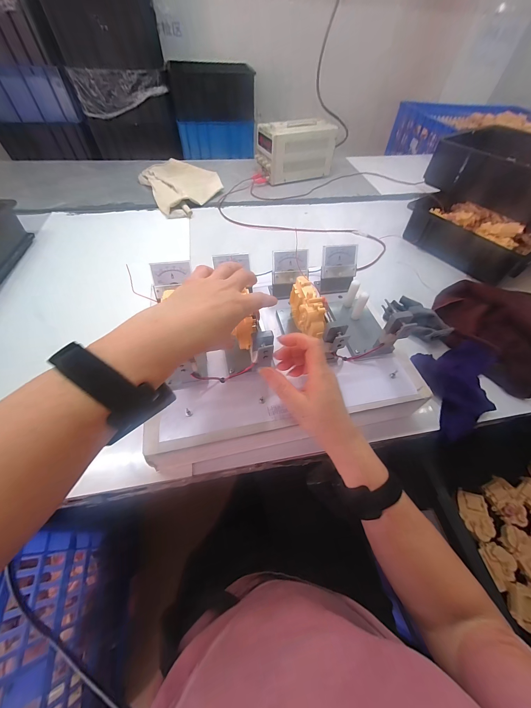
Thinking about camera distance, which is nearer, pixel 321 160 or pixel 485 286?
pixel 485 286

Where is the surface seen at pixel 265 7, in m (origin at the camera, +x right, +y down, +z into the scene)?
(-0.001, -2.219, 1.620)

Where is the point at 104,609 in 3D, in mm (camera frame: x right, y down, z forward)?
(-314, 498, 491)

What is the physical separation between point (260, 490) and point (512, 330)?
1.888 ft

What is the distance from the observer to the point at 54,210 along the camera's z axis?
0.737 m

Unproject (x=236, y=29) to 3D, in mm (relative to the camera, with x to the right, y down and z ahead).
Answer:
(-188, -2103, 1637)

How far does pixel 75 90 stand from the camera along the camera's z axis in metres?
1.367

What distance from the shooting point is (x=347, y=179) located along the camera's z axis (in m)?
0.985

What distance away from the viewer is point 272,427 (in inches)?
13.14

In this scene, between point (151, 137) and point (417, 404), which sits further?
point (151, 137)

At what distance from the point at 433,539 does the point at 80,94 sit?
2.290 m

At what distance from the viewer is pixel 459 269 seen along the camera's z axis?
0.660m

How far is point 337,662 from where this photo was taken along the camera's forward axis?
21.2 cm

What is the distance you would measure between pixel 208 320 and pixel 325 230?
0.677 meters

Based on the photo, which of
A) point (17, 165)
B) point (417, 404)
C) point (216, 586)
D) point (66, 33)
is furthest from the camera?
point (66, 33)

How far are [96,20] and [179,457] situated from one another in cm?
209.9

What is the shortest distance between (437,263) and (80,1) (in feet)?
6.522

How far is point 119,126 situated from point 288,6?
1.362m

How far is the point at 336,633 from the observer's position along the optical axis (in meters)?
0.245

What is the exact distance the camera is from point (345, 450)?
0.275 meters

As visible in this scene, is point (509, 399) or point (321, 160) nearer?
point (509, 399)

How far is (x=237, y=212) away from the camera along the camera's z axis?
805 millimetres

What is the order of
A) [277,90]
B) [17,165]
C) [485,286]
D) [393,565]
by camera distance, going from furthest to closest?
[277,90] → [17,165] → [485,286] → [393,565]
